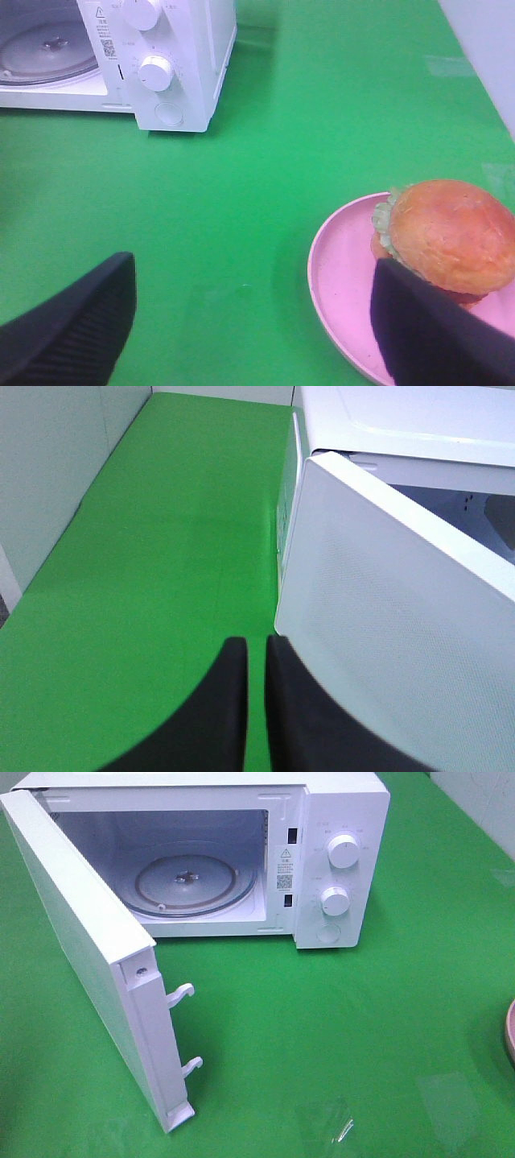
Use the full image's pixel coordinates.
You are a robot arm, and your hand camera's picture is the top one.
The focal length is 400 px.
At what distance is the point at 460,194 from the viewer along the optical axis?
309 millimetres

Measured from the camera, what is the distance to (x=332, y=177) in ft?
1.576

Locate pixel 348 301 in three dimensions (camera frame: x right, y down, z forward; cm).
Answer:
(8.2, 11.2, 36.9)

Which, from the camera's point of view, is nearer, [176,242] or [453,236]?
[453,236]

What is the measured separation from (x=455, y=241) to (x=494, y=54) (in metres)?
0.434

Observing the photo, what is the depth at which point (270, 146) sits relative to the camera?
517 millimetres

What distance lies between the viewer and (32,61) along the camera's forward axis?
0.585m

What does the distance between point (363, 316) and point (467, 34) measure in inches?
21.26

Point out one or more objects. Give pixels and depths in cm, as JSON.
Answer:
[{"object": "pink plate", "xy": [338, 273], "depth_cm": 38.6}, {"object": "burger", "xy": [450, 233], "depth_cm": 28.5}]

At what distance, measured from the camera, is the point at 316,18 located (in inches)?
29.49

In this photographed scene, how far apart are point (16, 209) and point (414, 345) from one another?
47.4 centimetres

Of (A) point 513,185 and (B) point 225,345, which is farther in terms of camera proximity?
(A) point 513,185

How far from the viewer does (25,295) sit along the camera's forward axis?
0.386 meters

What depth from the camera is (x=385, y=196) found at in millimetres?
421

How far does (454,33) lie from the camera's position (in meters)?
0.701

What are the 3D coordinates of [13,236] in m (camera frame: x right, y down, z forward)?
(-0.259, 0.062, 0.432)

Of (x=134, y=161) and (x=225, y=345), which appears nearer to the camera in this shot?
(x=225, y=345)

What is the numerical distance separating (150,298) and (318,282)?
0.519 feet
